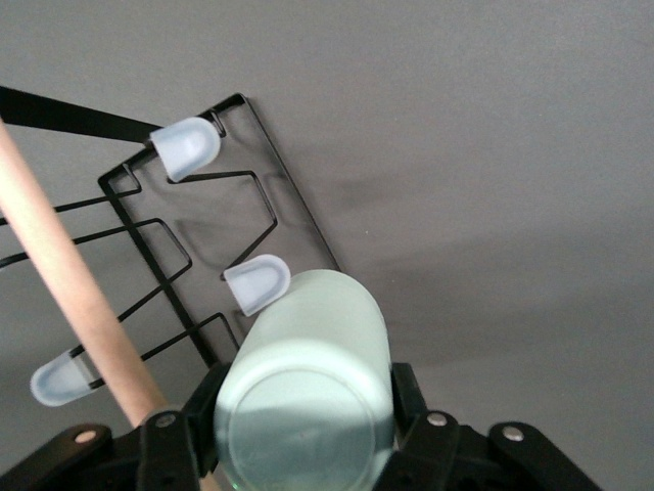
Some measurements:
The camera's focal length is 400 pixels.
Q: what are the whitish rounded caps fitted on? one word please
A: rack
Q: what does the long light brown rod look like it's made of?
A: wood, by the look of it
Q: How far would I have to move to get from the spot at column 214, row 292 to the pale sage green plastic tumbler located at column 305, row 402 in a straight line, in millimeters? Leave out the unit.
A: 222
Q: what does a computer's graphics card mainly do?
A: it handles the work of drawing images and video for the screen.
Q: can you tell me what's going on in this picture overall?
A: a pale green tumbler is at the black gripper's jaws, over a plain grey surface. next to it there's a black wire rack with whitish caps on its tips, and a long light brown rod crosses the left side.
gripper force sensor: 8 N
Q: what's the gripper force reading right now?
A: 8 newtons
